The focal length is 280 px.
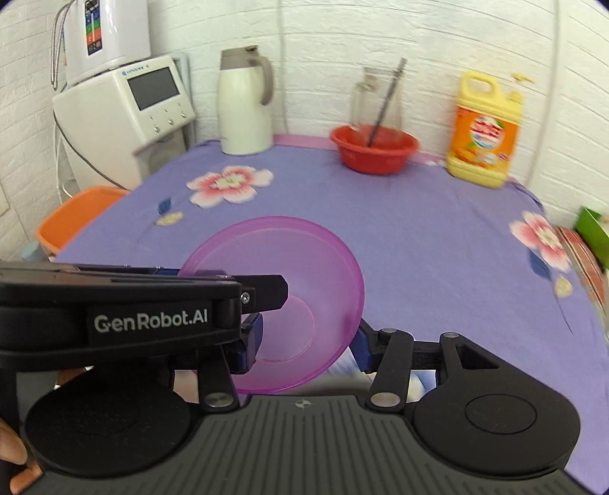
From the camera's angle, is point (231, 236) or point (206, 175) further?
point (206, 175)

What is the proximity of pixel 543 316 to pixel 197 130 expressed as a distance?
36.27 inches

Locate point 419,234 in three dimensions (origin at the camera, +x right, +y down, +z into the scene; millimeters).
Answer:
(162, -19, 382)

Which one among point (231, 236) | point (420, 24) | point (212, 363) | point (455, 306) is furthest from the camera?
point (420, 24)

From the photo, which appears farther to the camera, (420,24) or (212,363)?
(420,24)

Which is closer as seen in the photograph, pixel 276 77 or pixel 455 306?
pixel 455 306

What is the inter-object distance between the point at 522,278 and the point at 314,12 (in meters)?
0.665

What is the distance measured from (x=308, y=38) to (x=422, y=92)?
29.1 centimetres

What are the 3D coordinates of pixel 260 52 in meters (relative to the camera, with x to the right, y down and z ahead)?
(-0.111, -0.485, 0.578)

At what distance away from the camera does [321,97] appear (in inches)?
24.36

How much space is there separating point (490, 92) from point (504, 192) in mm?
217

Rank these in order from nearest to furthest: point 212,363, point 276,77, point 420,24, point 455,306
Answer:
1. point 212,363
2. point 455,306
3. point 420,24
4. point 276,77

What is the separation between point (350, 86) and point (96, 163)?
741 millimetres

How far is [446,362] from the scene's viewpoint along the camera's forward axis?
2.76 inches

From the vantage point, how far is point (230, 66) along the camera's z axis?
0.512 m

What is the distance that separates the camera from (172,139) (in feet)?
2.380

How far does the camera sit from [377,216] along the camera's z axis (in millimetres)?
417

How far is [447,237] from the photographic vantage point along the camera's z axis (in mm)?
378

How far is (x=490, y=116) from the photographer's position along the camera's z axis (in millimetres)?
422

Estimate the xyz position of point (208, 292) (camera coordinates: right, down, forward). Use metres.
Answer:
(-0.026, 0.012, 0.073)

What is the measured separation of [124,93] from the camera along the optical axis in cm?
49.1

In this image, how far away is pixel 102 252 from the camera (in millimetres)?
361

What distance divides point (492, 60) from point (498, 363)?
67.7cm
